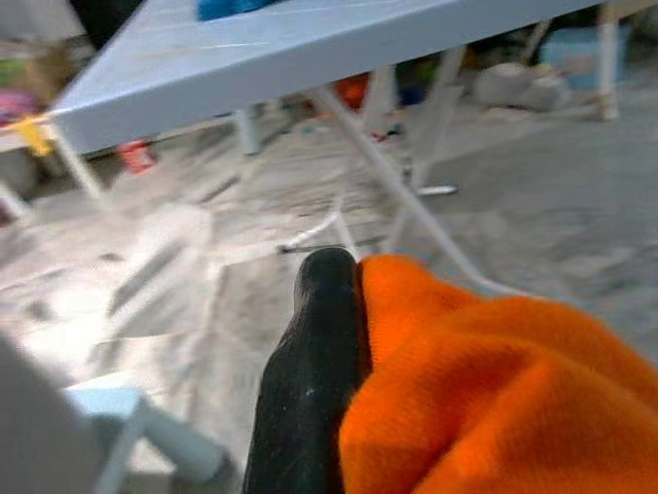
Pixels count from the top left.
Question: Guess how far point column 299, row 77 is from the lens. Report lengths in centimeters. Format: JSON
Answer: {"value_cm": 39.6}

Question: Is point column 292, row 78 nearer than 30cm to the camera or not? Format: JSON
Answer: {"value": false}

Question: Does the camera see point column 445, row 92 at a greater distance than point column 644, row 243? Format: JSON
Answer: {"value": false}

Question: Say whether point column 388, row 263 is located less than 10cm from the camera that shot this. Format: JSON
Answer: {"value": true}

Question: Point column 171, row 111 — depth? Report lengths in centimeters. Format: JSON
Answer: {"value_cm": 39.7}

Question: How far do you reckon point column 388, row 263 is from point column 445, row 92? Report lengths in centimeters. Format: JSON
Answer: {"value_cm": 67.2}

